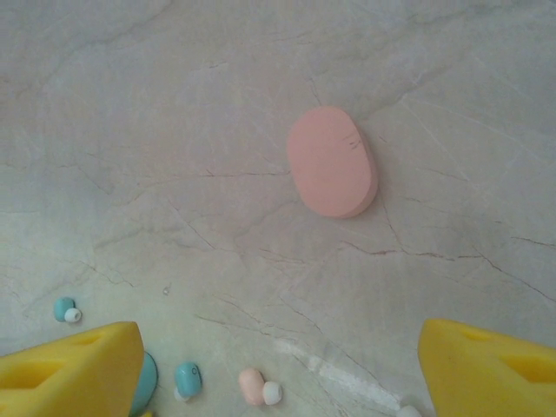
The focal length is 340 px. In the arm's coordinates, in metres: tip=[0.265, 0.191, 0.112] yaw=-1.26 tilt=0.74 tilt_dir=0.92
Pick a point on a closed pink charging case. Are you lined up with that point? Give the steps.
Closed pink charging case: at (332, 162)
Where the gripper would land, going straight down: (366, 295)
Error right in the picture ≈ -0.008 m
Error up in the picture ≈ 0.069 m
Picture right, in the arm's axes = (cos(yaw), sin(yaw)) = (cos(-1.26), sin(-1.26)) = (0.306, -0.952)
Picture up, in the arm's axes = (-sin(yaw), cos(yaw)) = (0.952, 0.306)
Move = error right * picture right + error up * picture up = -0.008 * (0.306, -0.952) + 0.069 * (0.952, 0.306) = (0.063, 0.029) m
Goal = tip + move = (0.265, 0.191) + (0.063, 0.029) = (0.328, 0.220) m
Distance to move = sqrt(0.063^2 + 0.029^2) = 0.069 m
Lined up (within 0.02 m)? 0.069 >= 0.02, so no
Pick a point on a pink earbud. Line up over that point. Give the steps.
Pink earbud: at (254, 386)
Where the gripper would land, going straight down: (366, 295)
Error right in the picture ≈ -0.067 m
Error up in the picture ≈ -0.055 m
Picture right, in the arm's axes = (cos(yaw), sin(yaw)) = (cos(-1.26), sin(-1.26)) = (0.306, -0.952)
Picture up, in the arm's axes = (-sin(yaw), cos(yaw)) = (0.952, 0.306)
Move = error right * picture right + error up * picture up = -0.067 * (0.306, -0.952) + (-0.055) * (0.952, 0.306) = (-0.073, 0.047) m
Goal = tip + move = (0.265, 0.191) + (-0.073, 0.047) = (0.192, 0.238) m
Distance to move = sqrt((-0.073)^2 + 0.047^2) = 0.087 m
Lined up to begin with (within 0.02 m)? 0.087 >= 0.02, so no
